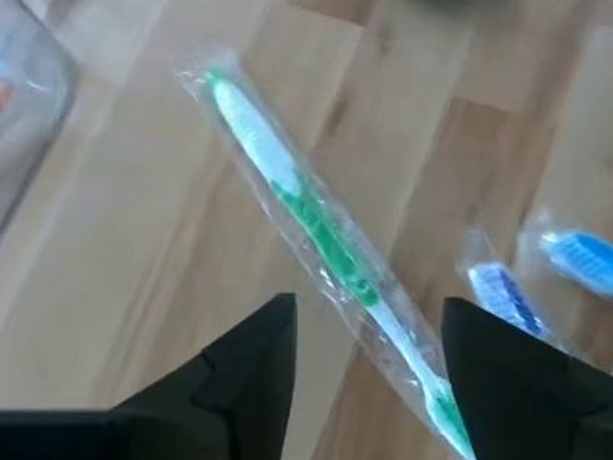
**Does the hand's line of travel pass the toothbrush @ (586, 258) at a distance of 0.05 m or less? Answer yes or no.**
No

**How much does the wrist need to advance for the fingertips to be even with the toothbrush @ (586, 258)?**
0.048 m

